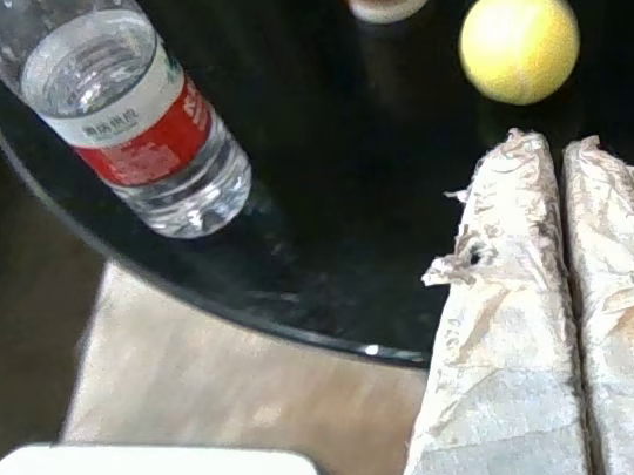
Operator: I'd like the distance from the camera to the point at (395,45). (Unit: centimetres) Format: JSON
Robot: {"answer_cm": 48.8}
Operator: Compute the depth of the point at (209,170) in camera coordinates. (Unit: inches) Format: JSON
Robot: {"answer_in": 16.7}
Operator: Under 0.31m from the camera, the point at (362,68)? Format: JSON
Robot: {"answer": false}
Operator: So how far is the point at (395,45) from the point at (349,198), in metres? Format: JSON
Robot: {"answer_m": 0.118}
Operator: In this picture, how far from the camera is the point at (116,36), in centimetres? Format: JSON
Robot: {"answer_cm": 35.2}
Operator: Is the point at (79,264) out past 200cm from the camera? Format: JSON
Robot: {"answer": false}
